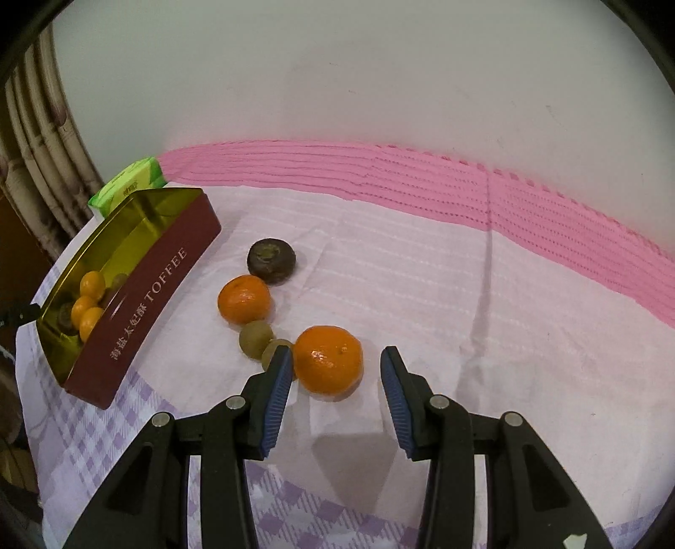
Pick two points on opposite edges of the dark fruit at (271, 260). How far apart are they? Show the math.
True span ≈ 4.1 cm
Edge pixels: (250, 247), (293, 273)
Span in the image = √((293 - 250)² + (273 - 247)²) = 50 px
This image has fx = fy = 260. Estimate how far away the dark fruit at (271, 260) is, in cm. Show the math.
Depth = focal length × true span / span in the image = 260 × 4.1 / 50 = 21.3 cm
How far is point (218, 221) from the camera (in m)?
0.25
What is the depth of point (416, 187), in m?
0.27
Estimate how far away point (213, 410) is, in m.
0.07
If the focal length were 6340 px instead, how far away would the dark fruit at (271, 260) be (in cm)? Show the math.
Depth = focal length × true span / span in the image = 6340 × 4.1 / 50 = 519.9 cm
